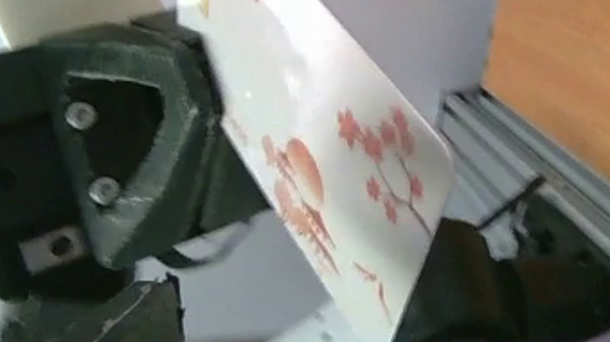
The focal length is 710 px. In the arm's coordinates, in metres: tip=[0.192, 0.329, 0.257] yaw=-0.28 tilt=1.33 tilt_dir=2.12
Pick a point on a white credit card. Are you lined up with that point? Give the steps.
White credit card: pixel (357, 171)
Where the gripper would land if lowered vertically: right of the image
Gap right in the image ≈ -0.004 m
Gap up in the image ≈ 0.020 m
Image right, in the arm's axes = (cos(yaw), sin(yaw)) = (cos(-0.28), sin(-0.28)) = (0.961, -0.276)
Image up, in the arm's axes = (-sin(yaw), cos(yaw)) = (0.276, 0.961)
Move = gap right · image right + gap up · image up = -0.004 · (0.961, -0.276) + 0.020 · (0.276, 0.961) = (0.002, 0.020) m
Target = tip + move = (0.192, 0.329) + (0.002, 0.020) = (0.194, 0.349) m
Distance to move = √(0.002² + 0.020²) = 0.02010 m
Lined up (within 0.02 m)? 0.02010 ≥ 0.02, so no
